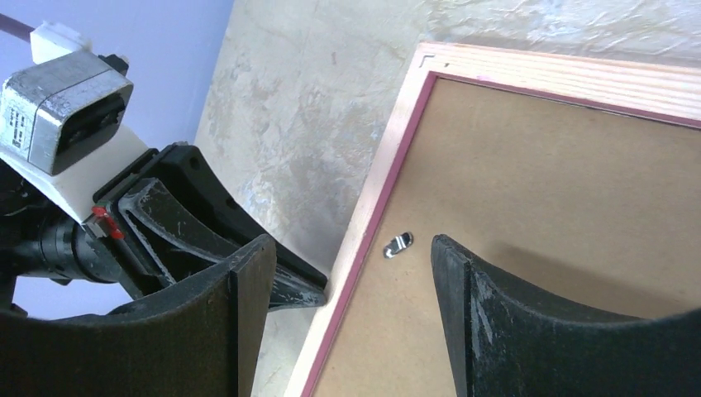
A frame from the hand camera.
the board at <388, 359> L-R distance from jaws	Right: 0.019 metres
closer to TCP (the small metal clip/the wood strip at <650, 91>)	The small metal clip
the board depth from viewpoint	0.201 metres
